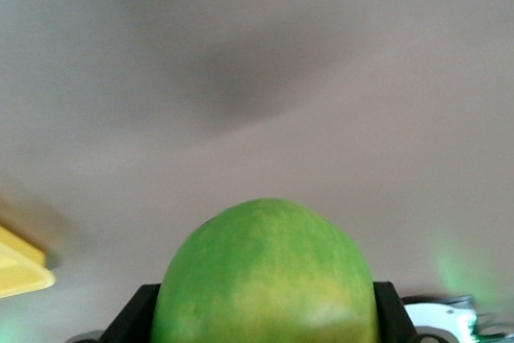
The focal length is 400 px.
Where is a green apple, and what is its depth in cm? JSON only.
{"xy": [266, 304], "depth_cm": 10.7}
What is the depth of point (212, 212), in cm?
44.8
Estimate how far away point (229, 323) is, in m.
0.105
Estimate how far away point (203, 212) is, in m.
0.448
